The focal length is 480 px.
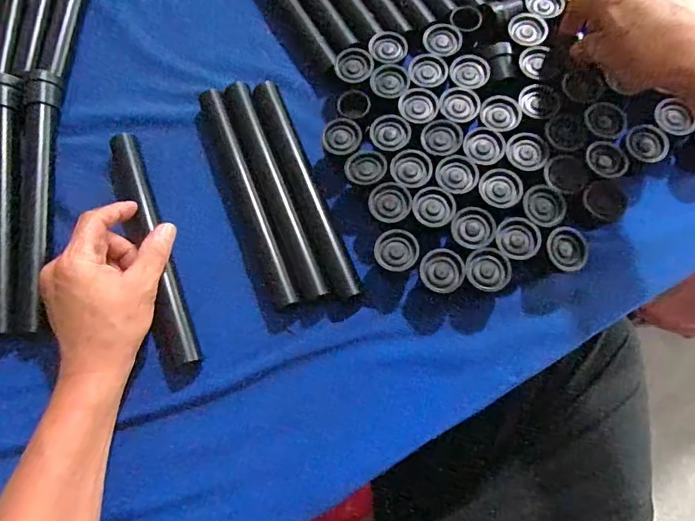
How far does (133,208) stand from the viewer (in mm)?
407

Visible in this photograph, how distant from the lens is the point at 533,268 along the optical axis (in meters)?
0.406

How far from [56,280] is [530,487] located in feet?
1.440

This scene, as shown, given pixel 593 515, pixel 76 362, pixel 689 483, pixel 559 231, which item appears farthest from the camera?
pixel 689 483

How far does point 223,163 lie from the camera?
1.440 feet

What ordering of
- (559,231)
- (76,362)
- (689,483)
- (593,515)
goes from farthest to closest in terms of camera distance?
(689,483)
(593,515)
(559,231)
(76,362)

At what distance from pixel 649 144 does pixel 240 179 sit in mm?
351

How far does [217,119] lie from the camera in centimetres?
44.4

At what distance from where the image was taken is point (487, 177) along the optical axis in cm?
40.2

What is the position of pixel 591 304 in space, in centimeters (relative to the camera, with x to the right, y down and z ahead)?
(20.2, 3.6, 39.8)

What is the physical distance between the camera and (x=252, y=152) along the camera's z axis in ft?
1.425

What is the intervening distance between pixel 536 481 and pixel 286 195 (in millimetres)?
351

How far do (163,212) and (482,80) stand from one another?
307 millimetres

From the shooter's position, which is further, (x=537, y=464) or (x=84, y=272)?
(x=537, y=464)

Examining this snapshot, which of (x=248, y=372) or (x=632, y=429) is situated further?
(x=632, y=429)

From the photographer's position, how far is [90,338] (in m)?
0.344

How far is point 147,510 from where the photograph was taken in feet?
1.194

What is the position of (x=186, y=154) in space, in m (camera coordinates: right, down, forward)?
(-0.150, -0.099, 0.450)

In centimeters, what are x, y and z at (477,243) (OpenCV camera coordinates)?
(10.4, -1.3, 38.5)

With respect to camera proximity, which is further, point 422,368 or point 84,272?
point 422,368

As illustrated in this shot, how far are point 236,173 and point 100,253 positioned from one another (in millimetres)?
133

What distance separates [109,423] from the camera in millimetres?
343

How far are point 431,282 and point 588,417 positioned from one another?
224 mm
